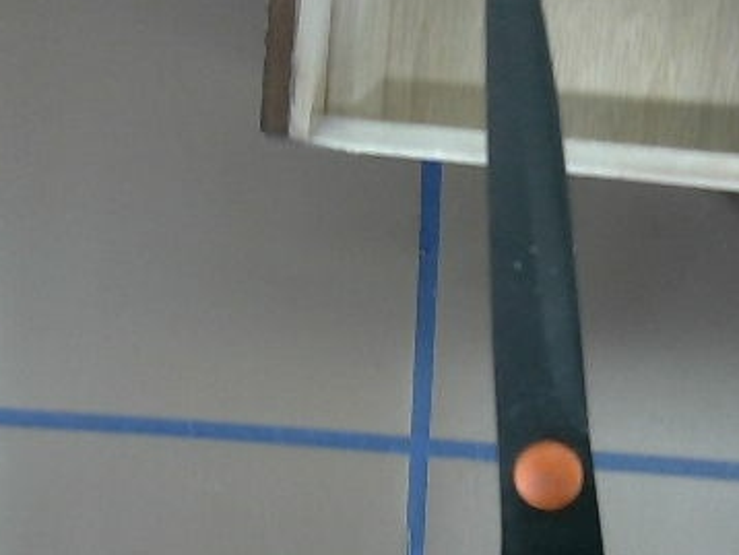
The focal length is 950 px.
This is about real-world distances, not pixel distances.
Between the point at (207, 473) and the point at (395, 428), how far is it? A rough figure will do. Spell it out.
ten centimetres
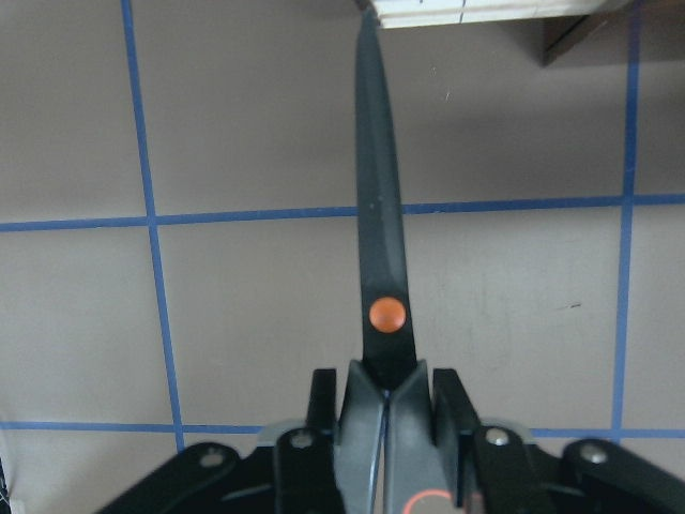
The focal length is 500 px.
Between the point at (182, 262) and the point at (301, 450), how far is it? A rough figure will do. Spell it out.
forty-five centimetres
